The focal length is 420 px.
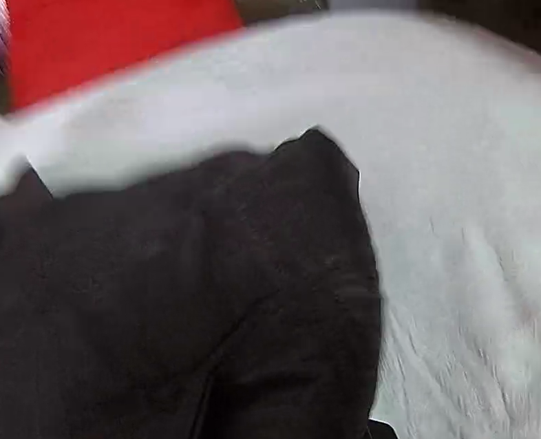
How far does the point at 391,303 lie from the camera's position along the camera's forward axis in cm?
17.6

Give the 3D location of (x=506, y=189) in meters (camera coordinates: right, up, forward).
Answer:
(0.134, 0.020, 0.215)

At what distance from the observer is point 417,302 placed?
173 mm

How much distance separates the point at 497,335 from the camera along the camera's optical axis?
0.152m

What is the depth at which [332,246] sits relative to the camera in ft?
0.504

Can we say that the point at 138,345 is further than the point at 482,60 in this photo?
No

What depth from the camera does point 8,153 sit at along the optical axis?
1.402ft

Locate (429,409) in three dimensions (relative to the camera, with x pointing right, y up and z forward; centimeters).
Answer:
(5.9, -6.8, 13.6)

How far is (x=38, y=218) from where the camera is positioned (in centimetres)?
25.9

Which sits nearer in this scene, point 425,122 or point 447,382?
point 447,382

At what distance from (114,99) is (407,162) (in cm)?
34.2

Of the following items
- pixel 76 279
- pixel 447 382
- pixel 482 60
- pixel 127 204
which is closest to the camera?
pixel 447 382

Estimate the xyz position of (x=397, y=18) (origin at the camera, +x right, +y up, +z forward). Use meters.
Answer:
(0.167, 0.272, 0.501)

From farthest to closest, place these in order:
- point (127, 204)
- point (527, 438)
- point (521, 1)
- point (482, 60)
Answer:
point (521, 1), point (482, 60), point (127, 204), point (527, 438)

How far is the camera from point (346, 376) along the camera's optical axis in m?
0.112

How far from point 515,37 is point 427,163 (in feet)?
2.208

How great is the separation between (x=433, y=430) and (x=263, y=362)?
0.068m

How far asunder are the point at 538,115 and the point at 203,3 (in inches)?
20.84

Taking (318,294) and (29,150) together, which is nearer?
(318,294)

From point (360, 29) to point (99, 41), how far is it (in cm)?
39.4

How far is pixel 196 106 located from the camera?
0.368 meters

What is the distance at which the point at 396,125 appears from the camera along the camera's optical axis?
0.283m

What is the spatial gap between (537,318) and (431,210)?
0.269 ft
